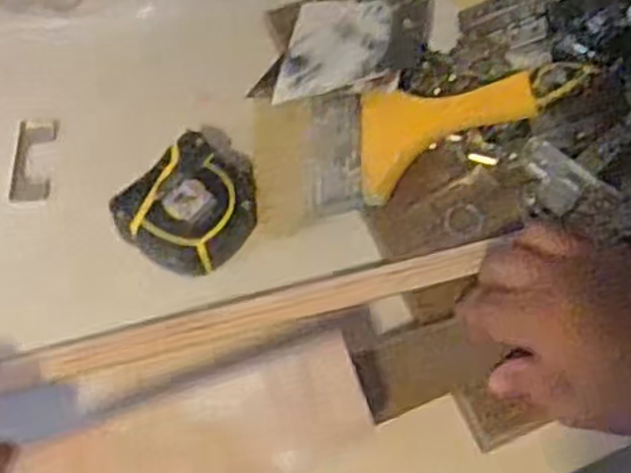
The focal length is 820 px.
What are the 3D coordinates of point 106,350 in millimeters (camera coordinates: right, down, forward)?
(-125, 68, 507)

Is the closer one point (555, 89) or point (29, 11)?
point (555, 89)

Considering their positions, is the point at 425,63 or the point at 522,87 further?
the point at 425,63

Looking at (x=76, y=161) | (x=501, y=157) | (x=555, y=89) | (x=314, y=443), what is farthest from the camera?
(x=76, y=161)

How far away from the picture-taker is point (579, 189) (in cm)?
49.6

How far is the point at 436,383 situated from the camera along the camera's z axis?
0.489 metres

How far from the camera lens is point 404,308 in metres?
0.517

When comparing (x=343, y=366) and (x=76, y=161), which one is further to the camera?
(x=76, y=161)

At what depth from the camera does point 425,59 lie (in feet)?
1.843

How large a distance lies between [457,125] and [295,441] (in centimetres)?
21.2

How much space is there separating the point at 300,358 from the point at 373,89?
185mm

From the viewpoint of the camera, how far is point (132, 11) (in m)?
0.636

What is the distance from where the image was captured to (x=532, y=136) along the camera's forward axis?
52.2cm

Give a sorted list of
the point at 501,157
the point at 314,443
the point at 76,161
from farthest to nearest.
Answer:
the point at 76,161 → the point at 501,157 → the point at 314,443

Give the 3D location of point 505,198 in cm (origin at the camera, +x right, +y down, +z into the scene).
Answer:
(12.5, -2.5, 53.0)

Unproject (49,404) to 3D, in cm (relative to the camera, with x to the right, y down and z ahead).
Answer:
(-15.6, 9.9, 49.9)

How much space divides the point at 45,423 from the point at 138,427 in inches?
3.86

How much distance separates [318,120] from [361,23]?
8.4cm

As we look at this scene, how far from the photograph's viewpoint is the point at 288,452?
418 mm

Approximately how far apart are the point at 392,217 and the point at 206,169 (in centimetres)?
12.2

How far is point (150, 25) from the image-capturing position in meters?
0.632

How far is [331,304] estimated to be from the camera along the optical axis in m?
0.523

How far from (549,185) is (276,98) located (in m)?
0.186
